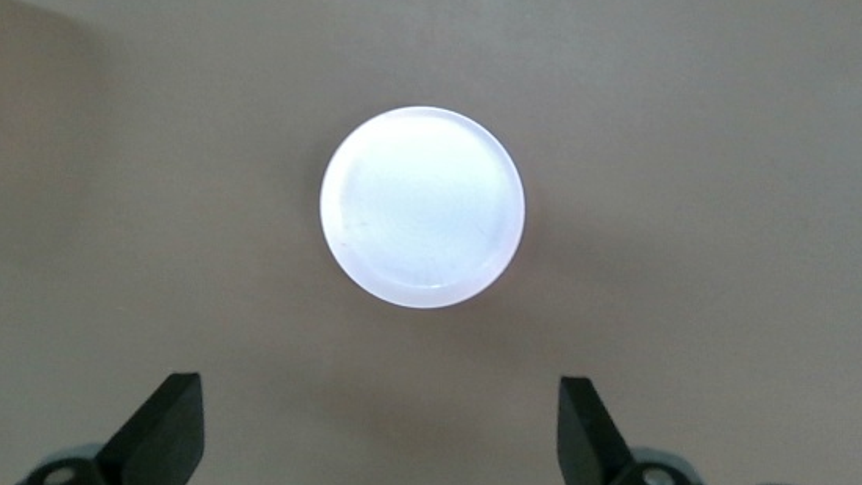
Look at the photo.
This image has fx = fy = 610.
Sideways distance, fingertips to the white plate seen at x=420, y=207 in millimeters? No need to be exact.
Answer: right 9 mm
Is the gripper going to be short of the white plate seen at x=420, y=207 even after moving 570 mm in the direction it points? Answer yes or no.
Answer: no
